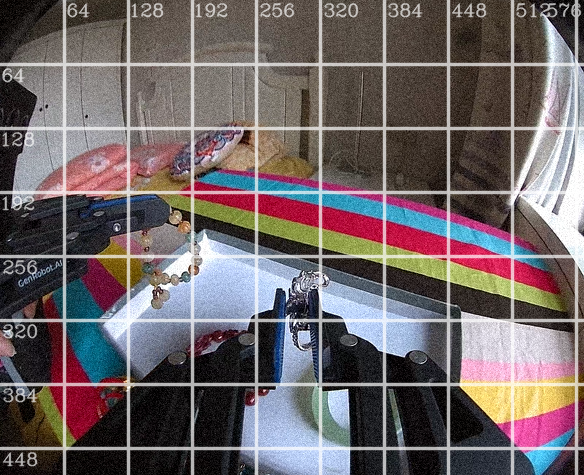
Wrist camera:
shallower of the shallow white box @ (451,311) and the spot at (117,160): the shallow white box @ (451,311)
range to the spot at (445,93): 25.7 inches
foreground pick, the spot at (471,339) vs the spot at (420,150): the spot at (471,339)
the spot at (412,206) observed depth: 15.1 inches
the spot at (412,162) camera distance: 35.5 inches
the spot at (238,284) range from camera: 9.0 inches
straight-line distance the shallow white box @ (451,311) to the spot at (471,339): 2.1 inches
